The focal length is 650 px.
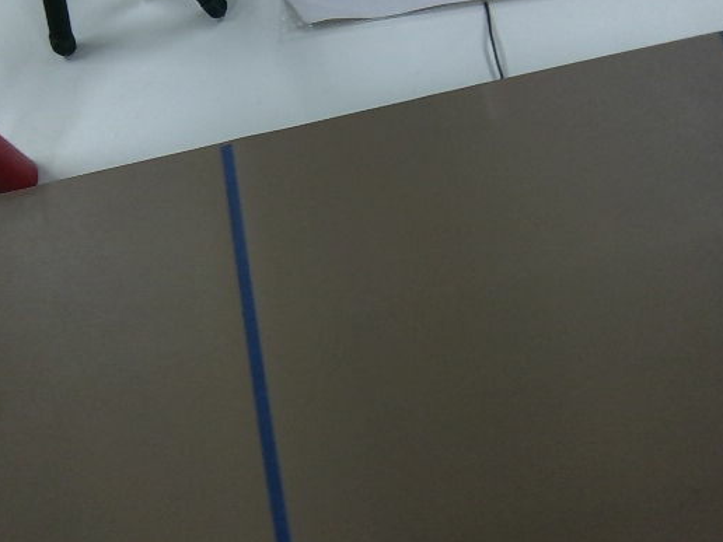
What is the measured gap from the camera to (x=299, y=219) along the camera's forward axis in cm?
49.5

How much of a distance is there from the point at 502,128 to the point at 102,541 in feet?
1.341

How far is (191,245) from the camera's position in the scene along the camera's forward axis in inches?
19.67

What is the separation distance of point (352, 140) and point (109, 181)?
0.659ft

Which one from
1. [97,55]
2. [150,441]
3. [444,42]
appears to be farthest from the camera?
[97,55]

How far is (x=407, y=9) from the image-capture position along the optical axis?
2.207 ft

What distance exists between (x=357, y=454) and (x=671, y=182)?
0.957 ft

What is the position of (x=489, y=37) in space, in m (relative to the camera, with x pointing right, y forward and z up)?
(0.127, 0.650, 0.233)

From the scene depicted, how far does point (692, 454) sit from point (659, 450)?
0.78 inches

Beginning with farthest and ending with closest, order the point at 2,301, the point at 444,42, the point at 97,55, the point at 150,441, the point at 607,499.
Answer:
the point at 97,55, the point at 444,42, the point at 2,301, the point at 150,441, the point at 607,499

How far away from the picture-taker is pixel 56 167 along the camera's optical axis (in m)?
0.662

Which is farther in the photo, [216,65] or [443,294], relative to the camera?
[216,65]

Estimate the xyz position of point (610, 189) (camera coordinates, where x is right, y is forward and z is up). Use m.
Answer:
(0.179, 0.471, 0.058)

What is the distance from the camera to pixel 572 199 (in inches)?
18.59

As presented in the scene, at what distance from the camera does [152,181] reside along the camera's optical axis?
523 millimetres

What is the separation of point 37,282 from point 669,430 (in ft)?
1.527

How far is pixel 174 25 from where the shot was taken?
0.709m

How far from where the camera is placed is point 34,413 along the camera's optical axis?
1.543 feet

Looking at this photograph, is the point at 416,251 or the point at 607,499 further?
the point at 416,251

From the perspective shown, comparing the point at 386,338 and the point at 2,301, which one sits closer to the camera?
the point at 386,338

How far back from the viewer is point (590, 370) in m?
0.431

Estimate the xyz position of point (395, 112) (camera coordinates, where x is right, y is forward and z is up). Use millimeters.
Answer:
(27, 515, 125)

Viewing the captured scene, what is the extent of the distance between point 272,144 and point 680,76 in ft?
1.036
